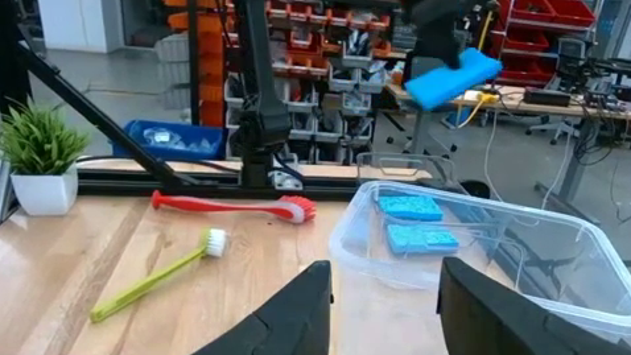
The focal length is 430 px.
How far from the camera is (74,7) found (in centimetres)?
516.2

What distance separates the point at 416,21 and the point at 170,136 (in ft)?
7.405

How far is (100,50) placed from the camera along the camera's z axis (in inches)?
214.49

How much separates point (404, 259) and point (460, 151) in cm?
354.5

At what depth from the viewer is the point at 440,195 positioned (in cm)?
48.4

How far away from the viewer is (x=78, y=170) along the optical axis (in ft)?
2.533

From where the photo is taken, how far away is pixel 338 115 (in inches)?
95.39

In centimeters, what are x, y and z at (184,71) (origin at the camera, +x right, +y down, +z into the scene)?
(-80.8, -65.0, 273.8)

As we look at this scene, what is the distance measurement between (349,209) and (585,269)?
0.244 meters

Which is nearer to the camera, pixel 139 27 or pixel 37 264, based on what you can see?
pixel 37 264

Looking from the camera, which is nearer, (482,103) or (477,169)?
(482,103)

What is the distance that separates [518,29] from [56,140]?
5006 millimetres

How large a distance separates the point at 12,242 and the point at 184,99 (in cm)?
234.2

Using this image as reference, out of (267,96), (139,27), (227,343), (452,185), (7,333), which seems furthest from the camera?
(139,27)

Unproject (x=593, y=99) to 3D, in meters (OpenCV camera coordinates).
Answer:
(1.719, -0.482, 2.555)

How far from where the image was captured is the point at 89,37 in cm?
529.3

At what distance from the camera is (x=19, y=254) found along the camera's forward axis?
565 millimetres

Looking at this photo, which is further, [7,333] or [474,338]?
[7,333]

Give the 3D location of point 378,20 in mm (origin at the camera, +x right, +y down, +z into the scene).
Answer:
(331, -813, 2251)

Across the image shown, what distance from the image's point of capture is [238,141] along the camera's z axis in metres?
0.750

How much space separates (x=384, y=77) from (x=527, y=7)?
3.247 metres

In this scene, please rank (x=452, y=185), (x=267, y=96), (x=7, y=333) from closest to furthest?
(x=7, y=333) → (x=267, y=96) → (x=452, y=185)

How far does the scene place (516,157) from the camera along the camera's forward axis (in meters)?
3.900
